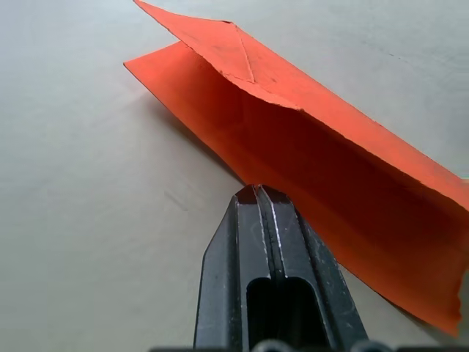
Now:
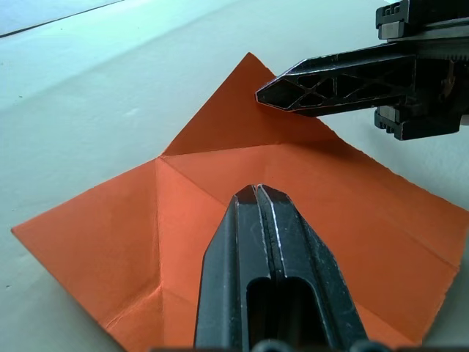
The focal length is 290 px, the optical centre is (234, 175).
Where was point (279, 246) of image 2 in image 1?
on the gripper
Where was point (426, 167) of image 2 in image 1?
out of view
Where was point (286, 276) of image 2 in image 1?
on the gripper
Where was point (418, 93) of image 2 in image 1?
out of view
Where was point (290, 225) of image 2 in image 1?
on the gripper
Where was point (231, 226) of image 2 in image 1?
on the gripper
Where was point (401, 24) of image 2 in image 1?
out of view
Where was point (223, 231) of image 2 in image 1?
on the gripper
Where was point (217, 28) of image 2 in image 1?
out of view
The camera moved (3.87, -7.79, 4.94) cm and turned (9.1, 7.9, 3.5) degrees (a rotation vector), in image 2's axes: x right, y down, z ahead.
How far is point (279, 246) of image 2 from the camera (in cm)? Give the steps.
Same point in image 1: it moves with the camera, so can't triangulate
Depth by eye ~ 6.3 cm
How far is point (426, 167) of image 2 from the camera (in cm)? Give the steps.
Same point in image 1: out of view, so can't triangulate
Depth by eye ~ 18.7 cm
